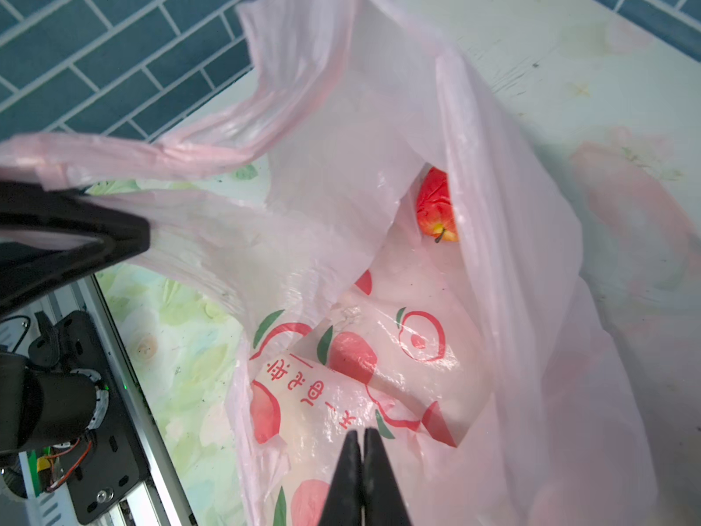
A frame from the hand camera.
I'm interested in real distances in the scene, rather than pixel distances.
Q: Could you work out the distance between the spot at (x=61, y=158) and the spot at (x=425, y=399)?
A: About 0.283 m.
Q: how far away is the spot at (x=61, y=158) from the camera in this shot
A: Around 0.083 m.
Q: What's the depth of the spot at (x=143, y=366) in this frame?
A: The camera is 0.329 m from the spot at (x=143, y=366).
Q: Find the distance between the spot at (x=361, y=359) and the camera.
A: Somewhere near 0.294 m.
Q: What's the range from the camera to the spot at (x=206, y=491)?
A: Somewhere near 0.280 m.
